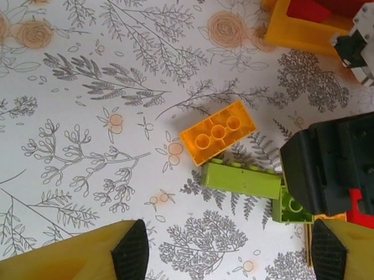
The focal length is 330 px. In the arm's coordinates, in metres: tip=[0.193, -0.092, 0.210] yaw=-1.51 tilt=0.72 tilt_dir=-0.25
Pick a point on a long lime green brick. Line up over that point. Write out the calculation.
Long lime green brick: pixel (241, 180)
Going straight down, the gripper lands at: (169, 206)
Gap right in the picture ≈ 0.056 m
Gap up in the picture ≈ 0.021 m
Picture right, in the arm's axes = (cos(yaw), sin(yaw)) = (cos(-1.51), sin(-1.51)) = (0.061, -0.998)
Picture up, in the arm's axes = (-sin(yaw), cos(yaw)) = (0.998, 0.061)
Move = gap right × picture right + gap up × picture up = 0.056 × (0.061, -0.998) + 0.021 × (0.998, 0.061) = (0.024, -0.055) m
New position = tip + move = (0.193, -0.092) + (0.024, -0.055) = (0.217, -0.147) m
Length of the move = √(0.024² + (-0.055)²) = 0.060 m
Already lined up (within 0.02 m)? 0.060 ≥ 0.02, so no
